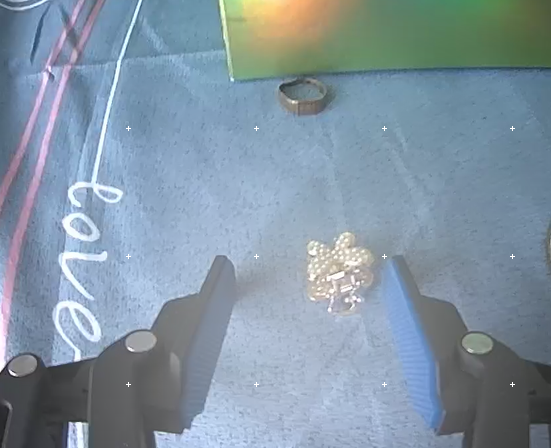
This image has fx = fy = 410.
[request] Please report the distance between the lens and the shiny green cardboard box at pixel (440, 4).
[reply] About 13.9 centimeters
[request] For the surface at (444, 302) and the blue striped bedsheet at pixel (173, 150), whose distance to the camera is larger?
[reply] The blue striped bedsheet at pixel (173, 150)
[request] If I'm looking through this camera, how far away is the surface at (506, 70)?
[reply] About 17.4 centimeters
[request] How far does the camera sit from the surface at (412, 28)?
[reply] About 15.1 centimeters
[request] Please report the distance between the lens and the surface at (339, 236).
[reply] About 14.0 centimeters
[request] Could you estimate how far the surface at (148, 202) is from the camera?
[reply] About 14.9 centimeters
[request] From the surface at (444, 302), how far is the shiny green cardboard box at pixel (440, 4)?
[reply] About 12.0 centimeters
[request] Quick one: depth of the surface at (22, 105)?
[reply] About 17.7 centimeters
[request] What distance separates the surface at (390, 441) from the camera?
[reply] About 10.7 centimeters
